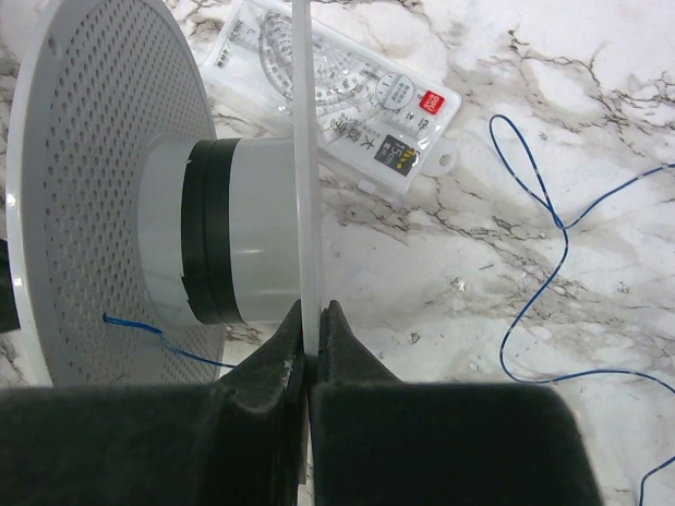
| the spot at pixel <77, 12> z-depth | 119 millimeters |
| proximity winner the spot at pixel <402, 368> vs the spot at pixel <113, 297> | The spot at pixel <113, 297> |
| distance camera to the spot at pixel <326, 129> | 291 millimeters |
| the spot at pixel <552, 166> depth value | 268 millimeters |
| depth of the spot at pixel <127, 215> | 151 millimeters |
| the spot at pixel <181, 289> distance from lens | 168 millimeters |
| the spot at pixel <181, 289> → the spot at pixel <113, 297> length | 30 millimeters |
